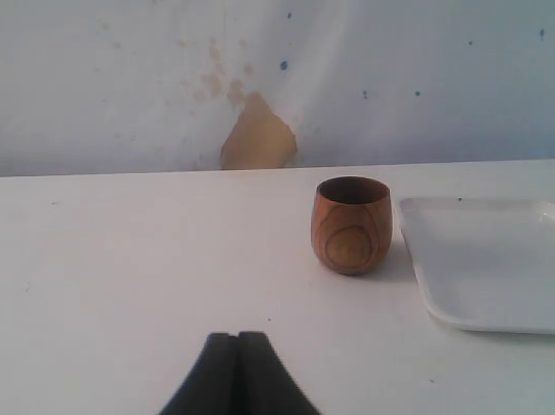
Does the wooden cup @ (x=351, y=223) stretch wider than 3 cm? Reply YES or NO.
YES
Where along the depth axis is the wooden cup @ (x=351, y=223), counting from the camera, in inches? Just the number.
17.8
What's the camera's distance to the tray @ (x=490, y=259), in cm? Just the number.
49.0
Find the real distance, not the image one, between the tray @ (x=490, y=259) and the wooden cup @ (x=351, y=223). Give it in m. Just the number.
0.148
